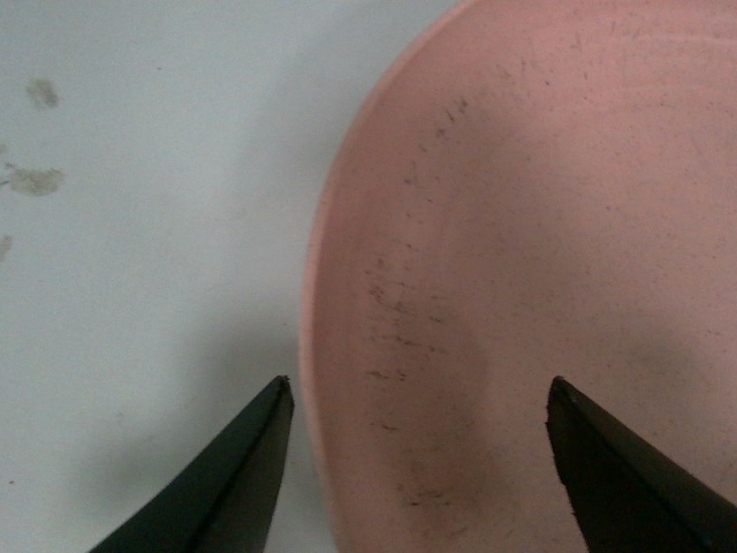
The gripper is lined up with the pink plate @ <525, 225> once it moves 36 mm right and 19 mm up.
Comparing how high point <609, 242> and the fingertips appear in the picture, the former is higher.
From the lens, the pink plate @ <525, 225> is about 129 mm away.
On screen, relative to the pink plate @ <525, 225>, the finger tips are lower.
